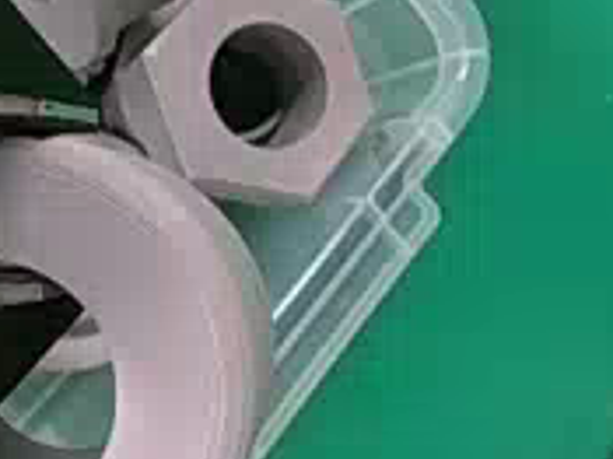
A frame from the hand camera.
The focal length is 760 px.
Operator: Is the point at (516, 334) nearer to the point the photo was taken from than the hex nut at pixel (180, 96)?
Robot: No
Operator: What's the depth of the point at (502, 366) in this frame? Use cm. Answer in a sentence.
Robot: I'd say 47.6 cm.
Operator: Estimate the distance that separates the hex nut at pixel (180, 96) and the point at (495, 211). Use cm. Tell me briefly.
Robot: About 25.5 cm apart.
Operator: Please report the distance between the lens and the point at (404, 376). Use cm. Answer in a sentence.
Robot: I'd estimate 44.9 cm.
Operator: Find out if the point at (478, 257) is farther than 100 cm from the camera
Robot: No
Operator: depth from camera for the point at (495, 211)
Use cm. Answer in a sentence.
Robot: Its depth is about 47.6 cm.
